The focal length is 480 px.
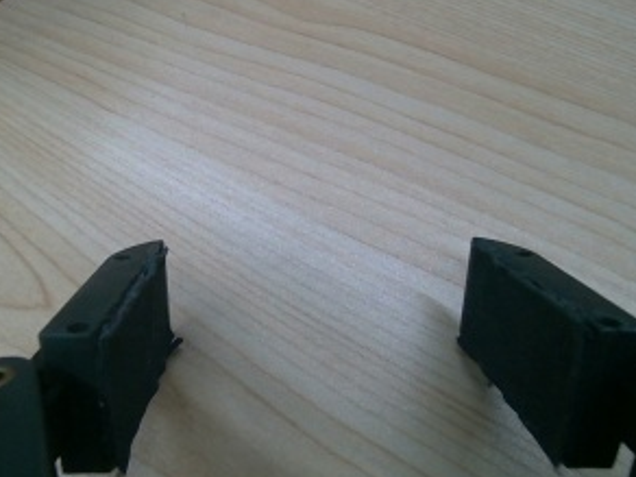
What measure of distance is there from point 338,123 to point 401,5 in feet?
0.203

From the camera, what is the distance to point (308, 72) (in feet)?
0.491

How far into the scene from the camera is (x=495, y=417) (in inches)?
3.99

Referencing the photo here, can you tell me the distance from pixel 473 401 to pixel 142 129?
0.111 metres

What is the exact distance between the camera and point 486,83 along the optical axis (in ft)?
0.499

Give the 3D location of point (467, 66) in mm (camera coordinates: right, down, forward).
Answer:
(47, -55, 155)

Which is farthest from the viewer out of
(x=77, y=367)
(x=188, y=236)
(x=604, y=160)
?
(x=604, y=160)

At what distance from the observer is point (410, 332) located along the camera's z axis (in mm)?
109

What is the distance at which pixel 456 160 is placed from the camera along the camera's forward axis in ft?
0.444

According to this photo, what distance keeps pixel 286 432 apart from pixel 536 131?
110 millimetres

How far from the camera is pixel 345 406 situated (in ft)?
0.325

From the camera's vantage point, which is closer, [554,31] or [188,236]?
[188,236]

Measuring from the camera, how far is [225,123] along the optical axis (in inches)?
5.38

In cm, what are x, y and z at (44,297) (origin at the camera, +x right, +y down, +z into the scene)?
(-6.3, 1.4, 10.4)

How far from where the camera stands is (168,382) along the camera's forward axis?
0.324ft

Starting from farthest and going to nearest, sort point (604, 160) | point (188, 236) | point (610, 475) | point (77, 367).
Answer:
point (604, 160) → point (188, 236) → point (610, 475) → point (77, 367)

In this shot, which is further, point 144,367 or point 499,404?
point 499,404

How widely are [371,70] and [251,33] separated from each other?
0.043 metres

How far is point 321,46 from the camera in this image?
156 millimetres

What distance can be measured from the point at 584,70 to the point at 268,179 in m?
0.109

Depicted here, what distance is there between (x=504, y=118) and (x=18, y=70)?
15.1 centimetres

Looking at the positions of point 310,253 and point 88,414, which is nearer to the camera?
point 88,414

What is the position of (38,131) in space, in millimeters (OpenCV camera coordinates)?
(-81, -31, 130)
